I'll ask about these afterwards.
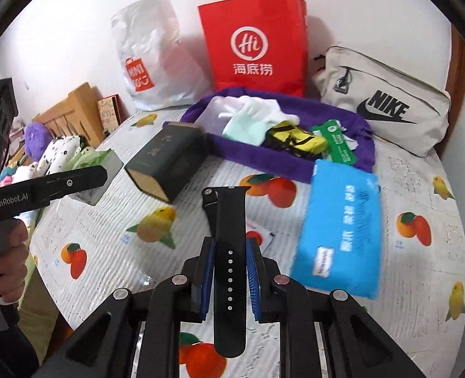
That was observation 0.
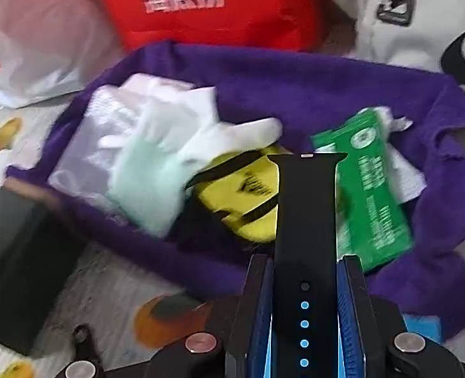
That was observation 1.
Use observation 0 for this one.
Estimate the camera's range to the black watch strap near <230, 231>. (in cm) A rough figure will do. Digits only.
13
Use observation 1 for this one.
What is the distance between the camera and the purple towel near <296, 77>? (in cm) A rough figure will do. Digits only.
34
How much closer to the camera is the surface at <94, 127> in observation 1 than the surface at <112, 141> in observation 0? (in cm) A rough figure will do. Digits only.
9
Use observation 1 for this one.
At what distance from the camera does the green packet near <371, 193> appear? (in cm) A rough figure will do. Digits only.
25
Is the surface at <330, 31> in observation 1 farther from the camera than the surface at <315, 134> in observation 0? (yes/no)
Yes
